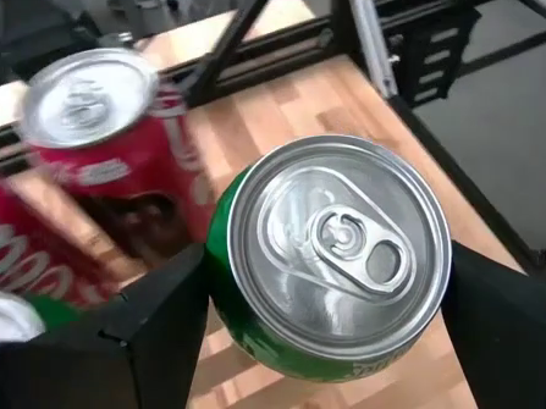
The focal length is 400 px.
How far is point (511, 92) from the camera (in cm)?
158.6
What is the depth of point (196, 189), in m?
0.189
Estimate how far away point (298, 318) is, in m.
0.090
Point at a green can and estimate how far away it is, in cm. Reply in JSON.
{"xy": [324, 256], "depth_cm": 9.2}
